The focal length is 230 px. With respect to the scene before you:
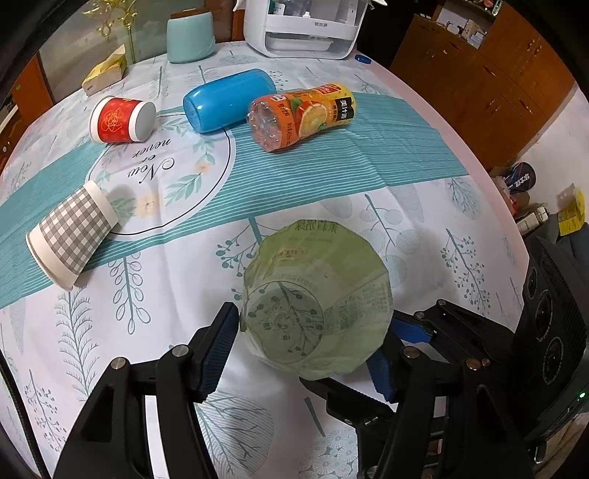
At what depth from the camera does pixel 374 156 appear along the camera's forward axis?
0.881 ft

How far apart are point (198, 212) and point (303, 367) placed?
0.169 metres

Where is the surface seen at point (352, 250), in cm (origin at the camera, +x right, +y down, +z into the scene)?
(2.1, 0.0, 7.9)

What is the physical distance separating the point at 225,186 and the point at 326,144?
0.138m

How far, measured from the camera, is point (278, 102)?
7.38 inches

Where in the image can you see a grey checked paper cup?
[72, 234]

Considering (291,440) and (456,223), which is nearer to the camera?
(291,440)

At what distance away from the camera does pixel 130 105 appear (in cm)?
17.4

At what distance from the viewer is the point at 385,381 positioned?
0.225 feet

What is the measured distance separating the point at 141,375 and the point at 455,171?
1.501 ft

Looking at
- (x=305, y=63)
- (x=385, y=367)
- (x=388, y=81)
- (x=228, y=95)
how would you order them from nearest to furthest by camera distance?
1. (x=385, y=367)
2. (x=228, y=95)
3. (x=305, y=63)
4. (x=388, y=81)

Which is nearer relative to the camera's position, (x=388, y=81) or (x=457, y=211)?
(x=457, y=211)

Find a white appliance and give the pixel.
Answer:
[302,26]

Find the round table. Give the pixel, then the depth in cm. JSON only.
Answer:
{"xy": [423, 177], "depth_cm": 27.4}

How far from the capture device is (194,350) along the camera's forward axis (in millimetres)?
78

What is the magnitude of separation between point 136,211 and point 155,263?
0.064m

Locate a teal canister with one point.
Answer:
(189, 37)

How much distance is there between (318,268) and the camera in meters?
0.077

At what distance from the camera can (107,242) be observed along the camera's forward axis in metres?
0.167

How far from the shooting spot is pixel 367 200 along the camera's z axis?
0.768 feet

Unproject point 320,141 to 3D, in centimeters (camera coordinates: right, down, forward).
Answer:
(3.5, -13.6, 26.0)

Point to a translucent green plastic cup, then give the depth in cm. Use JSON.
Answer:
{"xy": [316, 299], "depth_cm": 7.5}

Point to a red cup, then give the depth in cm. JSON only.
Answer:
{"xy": [122, 120], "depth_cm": 17.4}
